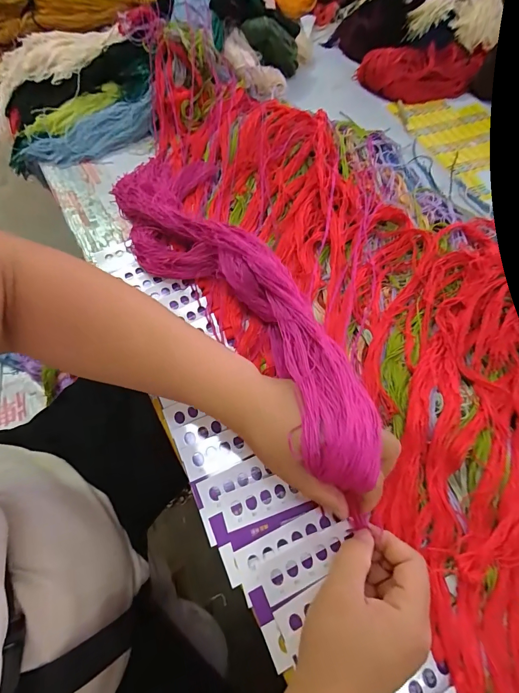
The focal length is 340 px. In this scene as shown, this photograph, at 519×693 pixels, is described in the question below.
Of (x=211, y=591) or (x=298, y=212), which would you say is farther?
(x=211, y=591)

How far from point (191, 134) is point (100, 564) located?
546mm

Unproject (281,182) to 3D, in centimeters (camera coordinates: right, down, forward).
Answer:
(2.8, -20.8, 43.6)

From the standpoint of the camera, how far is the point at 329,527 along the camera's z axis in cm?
29.2

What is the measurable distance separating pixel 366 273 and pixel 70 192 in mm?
423

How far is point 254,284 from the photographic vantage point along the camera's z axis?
357mm

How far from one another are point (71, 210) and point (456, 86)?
649mm

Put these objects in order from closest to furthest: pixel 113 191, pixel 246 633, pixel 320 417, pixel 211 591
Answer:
pixel 320 417 < pixel 113 191 < pixel 246 633 < pixel 211 591

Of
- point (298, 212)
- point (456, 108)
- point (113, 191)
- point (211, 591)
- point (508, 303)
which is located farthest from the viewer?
point (211, 591)

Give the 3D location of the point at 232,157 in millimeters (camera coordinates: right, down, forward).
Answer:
(-36, -253, 461)

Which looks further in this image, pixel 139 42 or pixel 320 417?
pixel 139 42

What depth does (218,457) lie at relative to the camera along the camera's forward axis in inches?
12.71

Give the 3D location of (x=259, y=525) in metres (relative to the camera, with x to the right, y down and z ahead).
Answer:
(0.000, 0.154, 0.297)

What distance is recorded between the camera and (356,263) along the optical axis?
0.391 metres

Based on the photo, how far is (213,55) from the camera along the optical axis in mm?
526

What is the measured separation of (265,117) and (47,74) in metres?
0.344

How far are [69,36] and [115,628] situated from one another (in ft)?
2.542

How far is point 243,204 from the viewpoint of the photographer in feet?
1.449

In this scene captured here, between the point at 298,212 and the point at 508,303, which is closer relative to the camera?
the point at 508,303

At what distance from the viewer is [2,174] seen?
1411mm

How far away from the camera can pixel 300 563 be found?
28.2 cm

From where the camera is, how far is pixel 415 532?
282 mm

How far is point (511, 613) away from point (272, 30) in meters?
0.778
